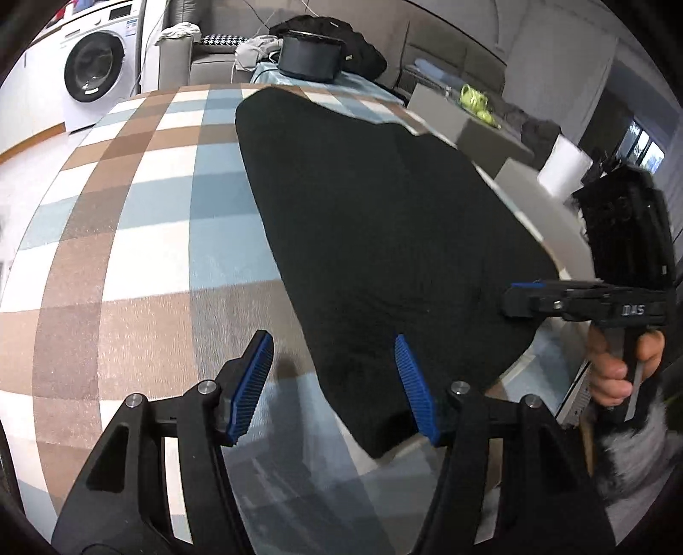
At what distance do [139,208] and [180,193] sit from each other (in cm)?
4.6

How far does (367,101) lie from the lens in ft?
2.001

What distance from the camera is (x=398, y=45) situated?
2150mm

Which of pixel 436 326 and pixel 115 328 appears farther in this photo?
pixel 436 326

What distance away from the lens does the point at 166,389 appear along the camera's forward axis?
127mm

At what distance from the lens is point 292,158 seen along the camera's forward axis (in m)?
0.283

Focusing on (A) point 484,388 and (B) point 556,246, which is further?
(B) point 556,246

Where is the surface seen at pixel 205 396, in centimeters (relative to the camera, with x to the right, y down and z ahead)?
(-4.1, 4.1, 7.0)

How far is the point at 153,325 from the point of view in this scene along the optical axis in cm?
14.8

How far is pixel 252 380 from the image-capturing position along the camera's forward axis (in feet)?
0.296

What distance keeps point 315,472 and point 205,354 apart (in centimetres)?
10.1

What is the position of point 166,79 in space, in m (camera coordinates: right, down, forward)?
(-1.091, -1.243, 1.126)

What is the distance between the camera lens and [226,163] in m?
0.278

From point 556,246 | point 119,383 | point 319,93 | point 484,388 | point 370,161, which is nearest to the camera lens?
point 119,383

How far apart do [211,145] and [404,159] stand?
26.8cm

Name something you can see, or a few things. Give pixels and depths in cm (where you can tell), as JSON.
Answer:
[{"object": "white roll", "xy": [564, 167]}, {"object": "black pot", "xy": [310, 58], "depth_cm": 92.3}, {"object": "washing machine", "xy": [94, 64]}, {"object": "black garment", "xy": [384, 222], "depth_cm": 25.5}]

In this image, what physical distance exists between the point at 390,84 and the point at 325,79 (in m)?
2.089

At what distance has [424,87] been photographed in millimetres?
965
